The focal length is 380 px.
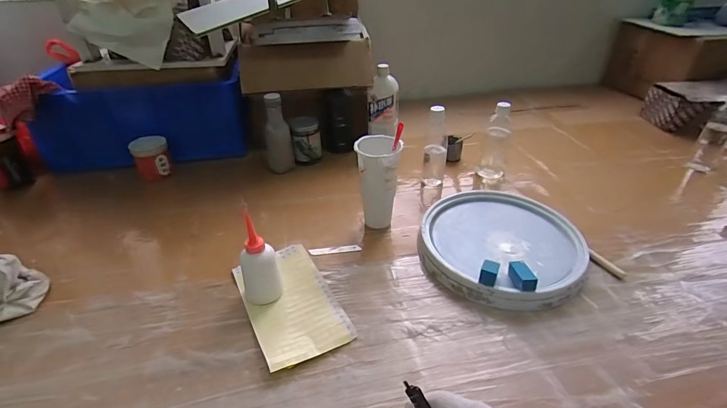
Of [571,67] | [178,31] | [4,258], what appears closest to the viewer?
[4,258]

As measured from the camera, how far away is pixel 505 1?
4.811 ft

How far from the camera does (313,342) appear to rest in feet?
1.810

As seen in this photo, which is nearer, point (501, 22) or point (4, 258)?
point (4, 258)

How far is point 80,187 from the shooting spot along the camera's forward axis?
1018mm

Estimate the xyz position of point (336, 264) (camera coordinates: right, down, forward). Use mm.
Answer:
(-50, 112, 696)

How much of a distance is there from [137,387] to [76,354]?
122 millimetres

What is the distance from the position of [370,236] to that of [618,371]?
449 millimetres

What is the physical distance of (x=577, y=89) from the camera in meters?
1.744

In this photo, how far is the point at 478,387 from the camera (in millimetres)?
507

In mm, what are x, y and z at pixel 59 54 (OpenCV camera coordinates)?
(-883, -435, 1090)

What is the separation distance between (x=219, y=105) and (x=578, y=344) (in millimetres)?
963

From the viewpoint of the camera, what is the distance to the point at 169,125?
1.019 m

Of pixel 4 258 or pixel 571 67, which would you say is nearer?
pixel 4 258

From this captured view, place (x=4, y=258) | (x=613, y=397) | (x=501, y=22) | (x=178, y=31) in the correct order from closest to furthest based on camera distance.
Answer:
(x=613, y=397), (x=4, y=258), (x=178, y=31), (x=501, y=22)

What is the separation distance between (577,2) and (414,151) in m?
1.094

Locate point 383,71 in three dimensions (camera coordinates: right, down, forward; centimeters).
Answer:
(5.3, -35.3, 100.1)

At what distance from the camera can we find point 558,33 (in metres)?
1.666

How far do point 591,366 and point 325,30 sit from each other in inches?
36.05

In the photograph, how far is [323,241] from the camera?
2.466 ft

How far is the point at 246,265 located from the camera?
58.9 centimetres

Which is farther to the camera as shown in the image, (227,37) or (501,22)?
(501,22)

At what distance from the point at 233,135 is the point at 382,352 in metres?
0.755
